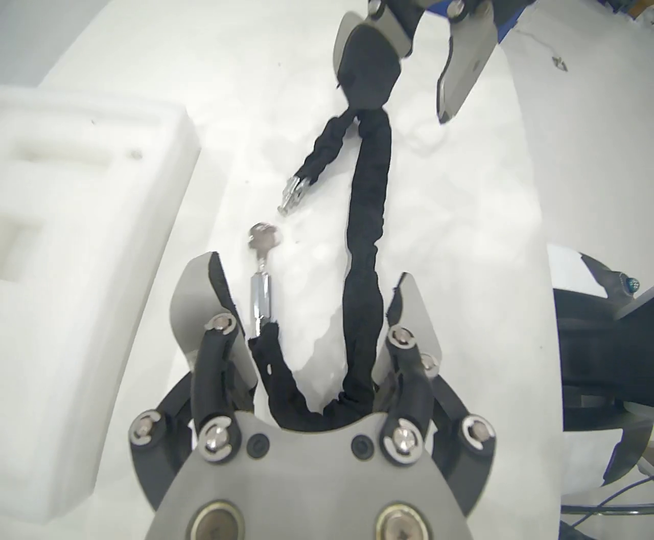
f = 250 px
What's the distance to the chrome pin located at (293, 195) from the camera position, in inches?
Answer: 9.3
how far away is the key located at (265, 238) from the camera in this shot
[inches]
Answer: 8.8
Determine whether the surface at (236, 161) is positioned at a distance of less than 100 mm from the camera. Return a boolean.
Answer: False
